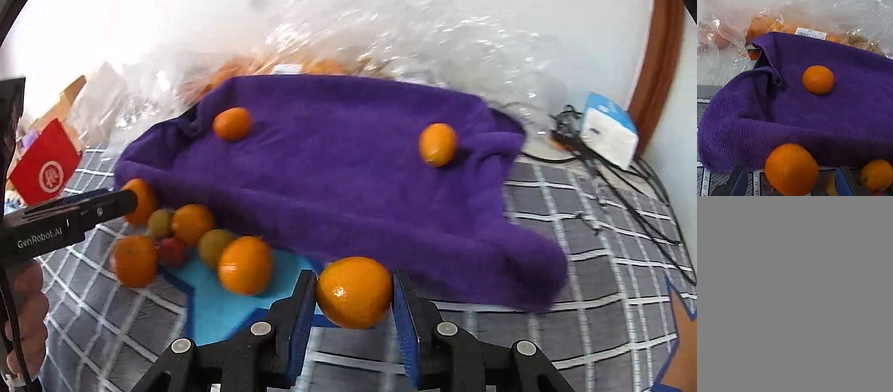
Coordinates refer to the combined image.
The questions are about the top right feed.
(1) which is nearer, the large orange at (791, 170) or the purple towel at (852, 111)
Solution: the large orange
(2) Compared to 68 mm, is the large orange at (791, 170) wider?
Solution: no
